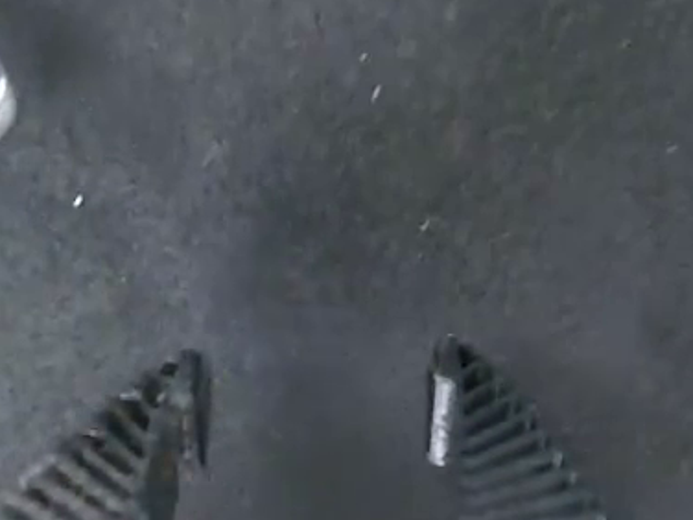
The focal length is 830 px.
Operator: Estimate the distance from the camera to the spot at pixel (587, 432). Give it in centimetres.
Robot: About 14.7 centimetres
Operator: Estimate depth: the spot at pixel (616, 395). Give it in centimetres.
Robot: About 14.5 centimetres
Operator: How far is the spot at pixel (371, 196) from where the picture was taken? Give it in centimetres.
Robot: About 13.0 centimetres
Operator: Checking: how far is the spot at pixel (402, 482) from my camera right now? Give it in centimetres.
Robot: About 14.7 centimetres
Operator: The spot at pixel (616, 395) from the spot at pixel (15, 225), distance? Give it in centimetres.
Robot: About 10.2 centimetres
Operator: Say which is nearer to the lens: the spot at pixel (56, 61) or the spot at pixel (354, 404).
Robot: The spot at pixel (56, 61)
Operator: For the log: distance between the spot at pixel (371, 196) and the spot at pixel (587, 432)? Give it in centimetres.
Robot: About 5.7 centimetres
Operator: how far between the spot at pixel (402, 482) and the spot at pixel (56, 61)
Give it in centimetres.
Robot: About 9.0 centimetres
